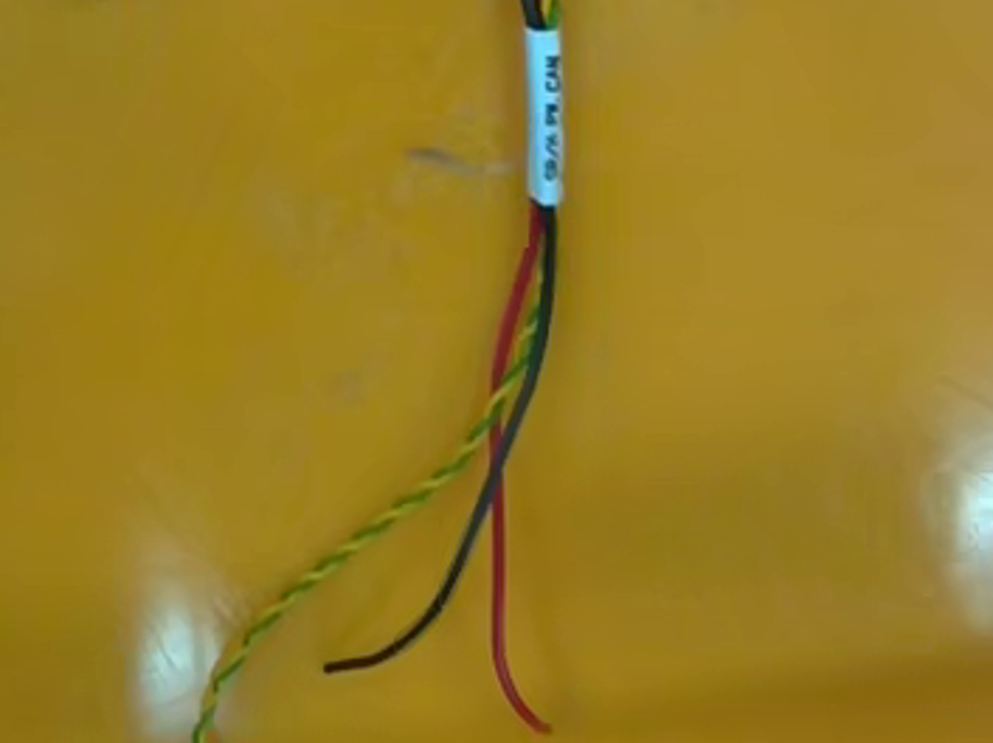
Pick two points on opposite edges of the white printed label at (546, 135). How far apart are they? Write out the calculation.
True size ≈ 2.4 cm
Endpoints: (543, 32), (548, 203)
Apparent size = √((548 − 543)² + (203 − 32)²) = 171 px
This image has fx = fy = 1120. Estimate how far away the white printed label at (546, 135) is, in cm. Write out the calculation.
Distance = focal length × true size / apparent size = 1120 × 2.4 / 171 = 15.7 cm
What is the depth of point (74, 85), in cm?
15.5
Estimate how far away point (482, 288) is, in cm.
16.6
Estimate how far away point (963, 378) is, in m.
0.172
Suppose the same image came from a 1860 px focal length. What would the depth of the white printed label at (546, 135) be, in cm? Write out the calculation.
Distance = focal length × true size / apparent size = 1860 × 2.4 / 171 = 26.1 cm
